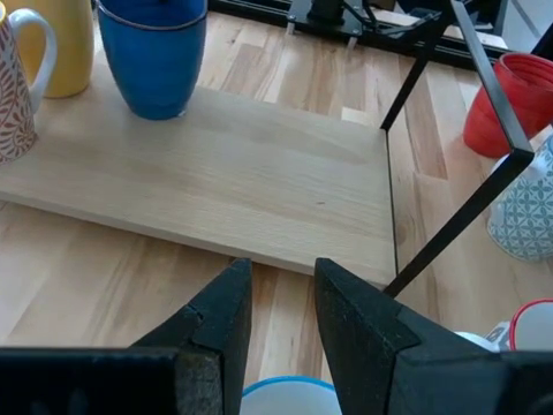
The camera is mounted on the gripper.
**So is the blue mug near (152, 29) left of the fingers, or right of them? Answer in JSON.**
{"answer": "left"}

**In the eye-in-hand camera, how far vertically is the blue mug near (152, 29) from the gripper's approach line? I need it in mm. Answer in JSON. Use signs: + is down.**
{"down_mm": -88}

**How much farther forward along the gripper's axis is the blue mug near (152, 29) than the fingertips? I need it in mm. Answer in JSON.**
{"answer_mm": 214}

